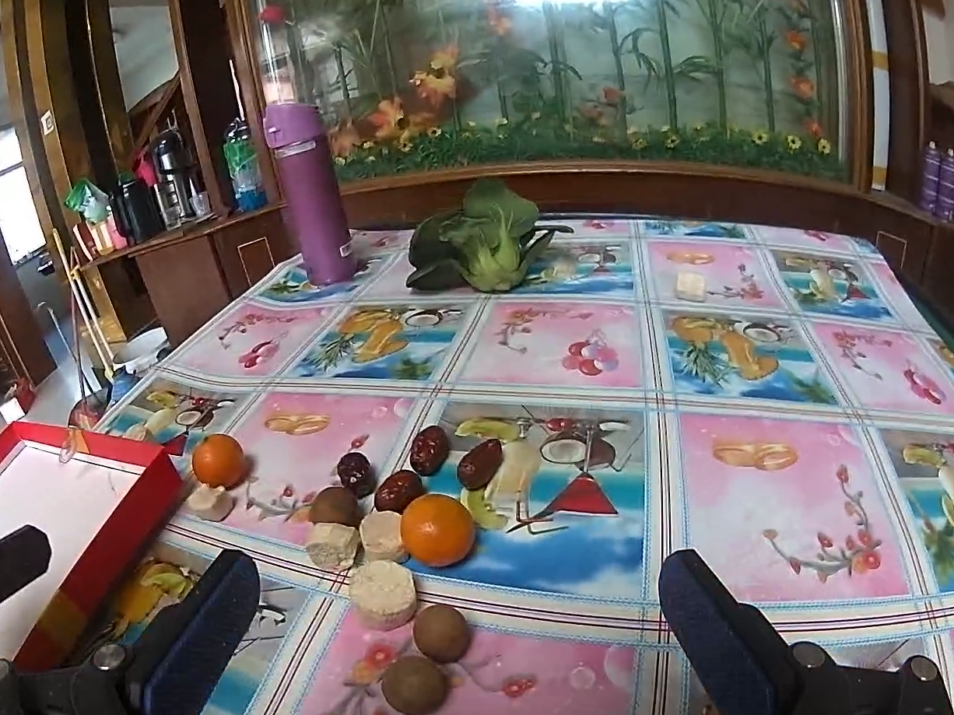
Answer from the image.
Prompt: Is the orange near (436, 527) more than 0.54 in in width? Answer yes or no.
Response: yes

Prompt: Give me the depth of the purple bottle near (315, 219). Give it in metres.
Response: 0.494 m

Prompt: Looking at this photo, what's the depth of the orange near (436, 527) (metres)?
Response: 0.199 m

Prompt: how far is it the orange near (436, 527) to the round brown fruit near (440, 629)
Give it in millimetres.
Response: 46 mm

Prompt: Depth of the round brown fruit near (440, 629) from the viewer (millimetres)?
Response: 167 mm

